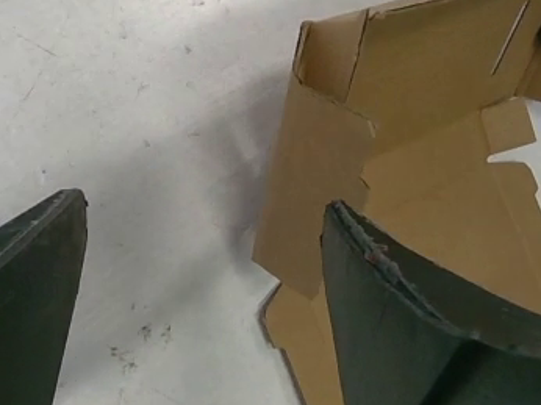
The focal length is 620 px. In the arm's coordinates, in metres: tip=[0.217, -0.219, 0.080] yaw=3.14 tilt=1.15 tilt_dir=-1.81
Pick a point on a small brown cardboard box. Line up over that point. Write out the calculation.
Small brown cardboard box: at (407, 91)
Where the gripper would land: (117, 224)
Offset right in the image ≈ 0.103 m
Offset up in the image ≈ 0.053 m
Image right, in the arm's axes = (cos(yaw), sin(yaw)) = (cos(3.14), sin(3.14)) = (-1.000, 0.002)
Image up, in the arm's axes = (-sin(yaw), cos(yaw)) = (-0.002, -1.000)
Move = offset right · image right + offset up · image up = 0.103 · (-1.000, 0.002) + 0.053 · (-0.002, -1.000) = (-0.103, -0.053) m
New position = tip + move = (0.217, -0.219) + (-0.103, -0.053) = (0.114, -0.272) m
Distance to move = √((-0.103)² + (-0.053)²) = 0.116 m
Lined up to begin with (within 0.02 m)? 0.116 ≥ 0.02, so no
